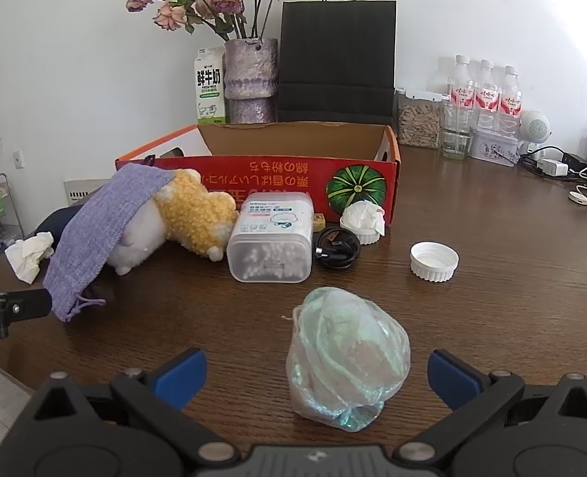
How far apart, point to point, are the surface at x=398, y=236 and the surface at x=494, y=103 (centimetres)?
57.0 cm.
If I'm looking through this camera, how far away is the surface at x=126, y=301 (centimetres)?
25.4 cm.
Estimate how far from the lens the surface at x=301, y=49 is. In centimetres, please.
67.8 cm.
The surface at x=126, y=301 to the surface at x=301, y=49, how far (centimetres)?
65.1 cm.
Tell me the distance from the camera to the surface at x=398, y=236. In centimetres, please.
33.5 cm.
Say which is nearer to the lens: the surface at x=164, y=235 or the surface at x=483, y=417.
The surface at x=483, y=417.
Okay, the surface at x=425, y=395 versus the surface at x=494, y=103: which one's closer to the camera?
The surface at x=425, y=395.
